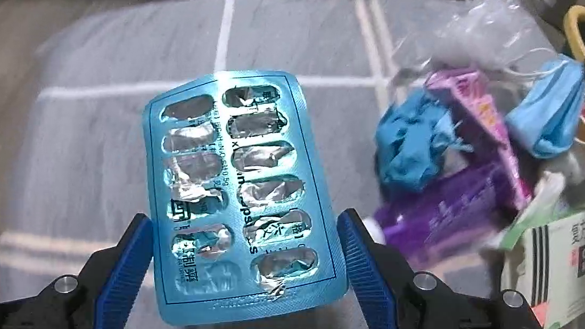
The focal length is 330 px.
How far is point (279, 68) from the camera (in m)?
0.230
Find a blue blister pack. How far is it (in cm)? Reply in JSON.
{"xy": [245, 244], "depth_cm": 10.6}
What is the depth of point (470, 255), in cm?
15.2
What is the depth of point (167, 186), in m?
0.118
